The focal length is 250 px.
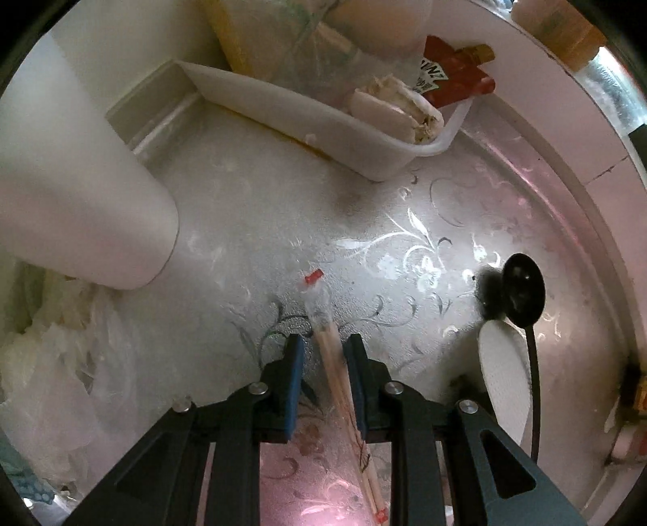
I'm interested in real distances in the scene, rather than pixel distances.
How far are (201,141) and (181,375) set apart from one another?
165 millimetres

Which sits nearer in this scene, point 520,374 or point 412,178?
point 520,374

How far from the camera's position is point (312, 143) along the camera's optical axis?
148 millimetres

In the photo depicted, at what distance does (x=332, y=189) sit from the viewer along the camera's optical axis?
15.0 centimetres

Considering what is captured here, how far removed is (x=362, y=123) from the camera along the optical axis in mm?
96

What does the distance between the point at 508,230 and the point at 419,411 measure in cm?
17.1

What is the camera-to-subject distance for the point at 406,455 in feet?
0.14

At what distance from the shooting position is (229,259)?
13.7 cm

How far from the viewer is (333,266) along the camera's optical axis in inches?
5.53

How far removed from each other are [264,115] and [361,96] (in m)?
0.08

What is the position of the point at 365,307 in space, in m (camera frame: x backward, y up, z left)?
(-0.137, -0.017, -0.024)

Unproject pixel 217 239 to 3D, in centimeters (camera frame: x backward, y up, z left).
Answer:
(-13.9, 2.3, 6.3)

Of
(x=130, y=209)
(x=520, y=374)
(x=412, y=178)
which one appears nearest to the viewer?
(x=130, y=209)

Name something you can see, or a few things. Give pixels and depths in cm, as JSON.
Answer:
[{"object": "black spoon", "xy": [522, 289], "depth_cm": 12.3}, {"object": "counter", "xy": [251, 211], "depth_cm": 14.4}, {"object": "wrapped chopsticks", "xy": [338, 366], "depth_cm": 12.4}, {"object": "white scoop", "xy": [504, 376], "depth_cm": 10.7}]

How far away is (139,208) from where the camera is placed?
9.3 centimetres

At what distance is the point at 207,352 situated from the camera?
0.412ft

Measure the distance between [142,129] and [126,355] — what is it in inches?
6.97

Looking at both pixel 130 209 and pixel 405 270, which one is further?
pixel 405 270
